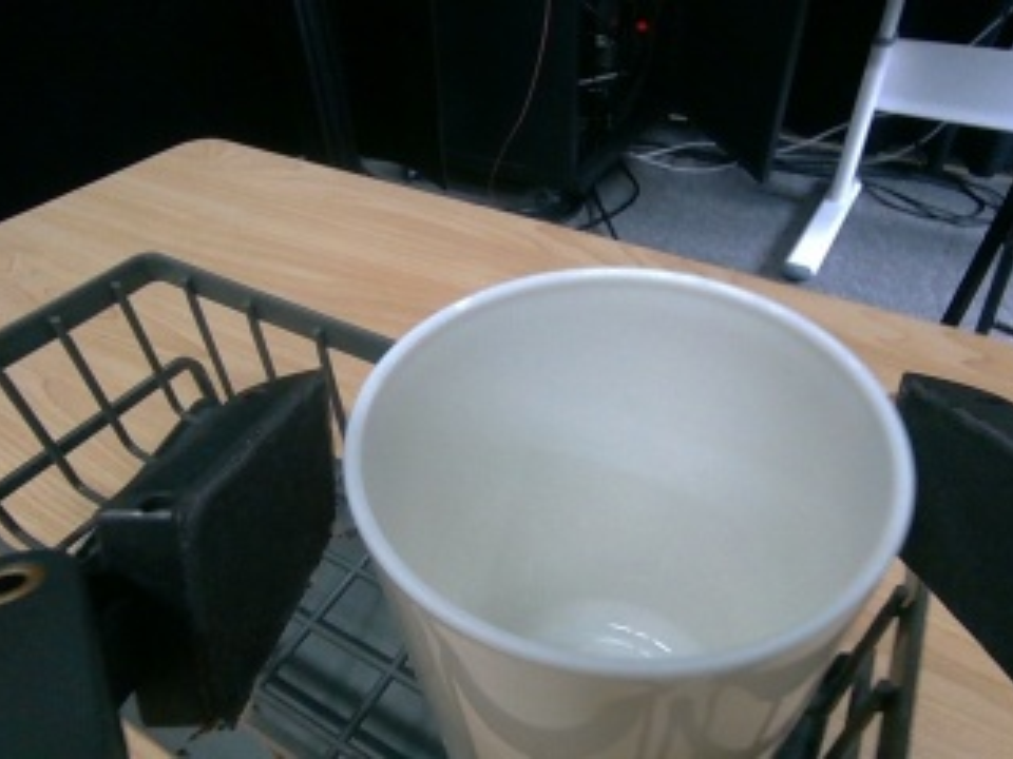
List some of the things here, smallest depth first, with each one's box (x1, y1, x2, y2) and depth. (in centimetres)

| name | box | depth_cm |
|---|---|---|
| black computer tower | [434, 0, 665, 193] | 140.4 |
| black computer tower | [668, 0, 807, 180] | 158.6 |

